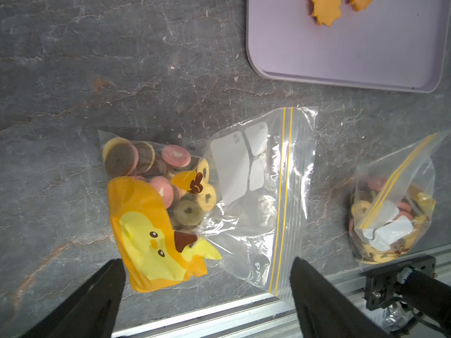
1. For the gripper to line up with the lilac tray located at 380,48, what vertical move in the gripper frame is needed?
up by 10.6 centimetres
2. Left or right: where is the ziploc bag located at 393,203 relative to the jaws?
right
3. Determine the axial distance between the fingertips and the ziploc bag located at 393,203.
12.1 centimetres
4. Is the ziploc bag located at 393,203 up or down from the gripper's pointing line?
down
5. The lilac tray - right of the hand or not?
yes
